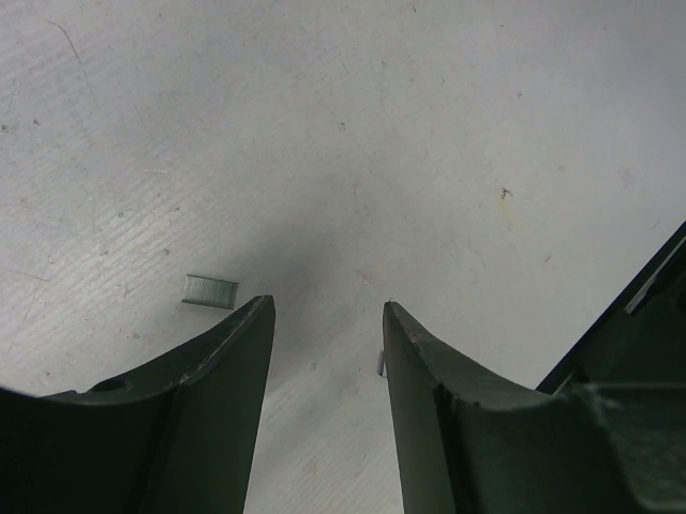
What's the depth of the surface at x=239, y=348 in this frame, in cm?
Around 10.5cm.
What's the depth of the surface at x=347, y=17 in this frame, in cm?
Around 21.7cm.
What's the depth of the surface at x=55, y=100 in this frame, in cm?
Around 17.6cm.
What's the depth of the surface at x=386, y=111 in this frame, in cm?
Around 22.3cm.
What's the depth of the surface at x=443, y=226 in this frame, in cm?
Around 23.4cm.
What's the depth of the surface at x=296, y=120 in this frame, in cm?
Around 20.8cm.
